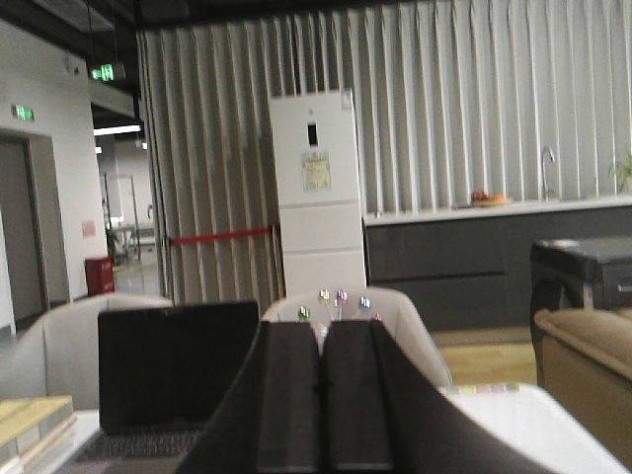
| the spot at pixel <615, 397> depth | 124 cm |
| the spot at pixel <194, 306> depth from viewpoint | 88 cm |
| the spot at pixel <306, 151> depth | 331 cm |
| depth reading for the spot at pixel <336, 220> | 332 cm |
